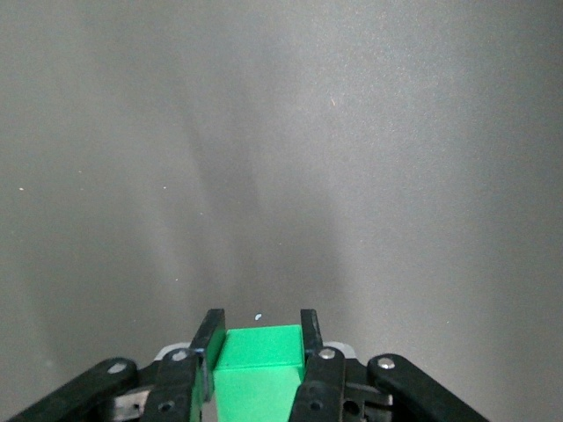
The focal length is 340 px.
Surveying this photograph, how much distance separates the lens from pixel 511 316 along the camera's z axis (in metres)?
0.257

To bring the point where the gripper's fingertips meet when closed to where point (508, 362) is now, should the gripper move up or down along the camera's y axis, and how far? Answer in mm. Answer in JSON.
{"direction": "down", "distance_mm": 53}

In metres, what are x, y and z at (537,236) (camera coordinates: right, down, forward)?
(0.185, 0.016, 0.246)

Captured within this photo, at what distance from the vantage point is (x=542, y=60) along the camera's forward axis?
0.228 meters

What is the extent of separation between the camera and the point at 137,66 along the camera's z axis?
25.4 cm

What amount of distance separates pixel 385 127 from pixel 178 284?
0.666ft

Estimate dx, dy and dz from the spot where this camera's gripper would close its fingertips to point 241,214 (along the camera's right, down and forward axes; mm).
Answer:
(-23, -62, 100)

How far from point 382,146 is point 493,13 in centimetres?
11.2

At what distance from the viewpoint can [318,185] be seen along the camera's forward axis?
0.256 meters

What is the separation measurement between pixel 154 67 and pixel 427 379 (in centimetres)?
26.1

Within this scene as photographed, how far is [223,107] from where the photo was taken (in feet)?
0.830

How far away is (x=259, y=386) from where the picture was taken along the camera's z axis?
4.90 inches

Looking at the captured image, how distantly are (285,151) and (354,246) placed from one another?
89 mm

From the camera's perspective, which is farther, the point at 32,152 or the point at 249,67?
the point at 32,152

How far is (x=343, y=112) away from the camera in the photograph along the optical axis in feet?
0.805

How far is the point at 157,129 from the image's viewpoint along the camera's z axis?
260mm

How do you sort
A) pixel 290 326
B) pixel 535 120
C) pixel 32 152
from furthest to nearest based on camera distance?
1. pixel 32 152
2. pixel 535 120
3. pixel 290 326

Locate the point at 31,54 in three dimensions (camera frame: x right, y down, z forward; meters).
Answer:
(-0.195, -0.124, 0.260)

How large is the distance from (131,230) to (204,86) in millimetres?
128

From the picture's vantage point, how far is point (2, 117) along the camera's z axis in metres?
0.271

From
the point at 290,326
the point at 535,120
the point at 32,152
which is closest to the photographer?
the point at 290,326

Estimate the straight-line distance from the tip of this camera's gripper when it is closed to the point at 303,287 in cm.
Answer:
10.8

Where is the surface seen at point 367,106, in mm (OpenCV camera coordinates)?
(59, -77, 243)

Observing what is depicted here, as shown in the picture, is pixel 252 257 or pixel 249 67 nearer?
pixel 249 67

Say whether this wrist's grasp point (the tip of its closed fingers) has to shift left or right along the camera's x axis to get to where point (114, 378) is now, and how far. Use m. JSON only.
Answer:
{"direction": "left", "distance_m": 0.042}
